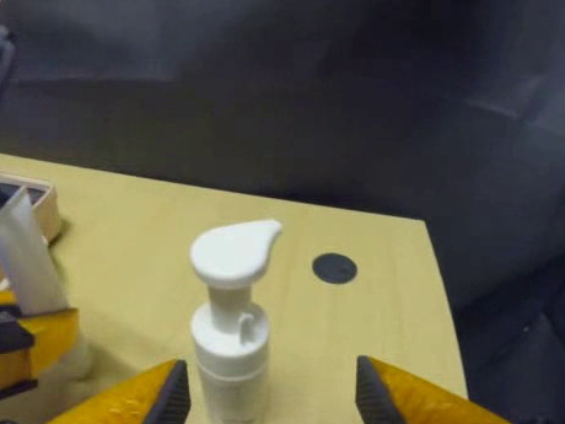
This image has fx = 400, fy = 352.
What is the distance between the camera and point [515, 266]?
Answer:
0.690 meters.
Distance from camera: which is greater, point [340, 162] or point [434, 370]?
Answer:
Point [340, 162].
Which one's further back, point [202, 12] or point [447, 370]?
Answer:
Point [202, 12].
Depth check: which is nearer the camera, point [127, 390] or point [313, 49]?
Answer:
Point [127, 390].
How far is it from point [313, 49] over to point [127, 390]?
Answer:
0.524 meters.
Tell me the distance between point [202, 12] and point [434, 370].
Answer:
0.584 meters.
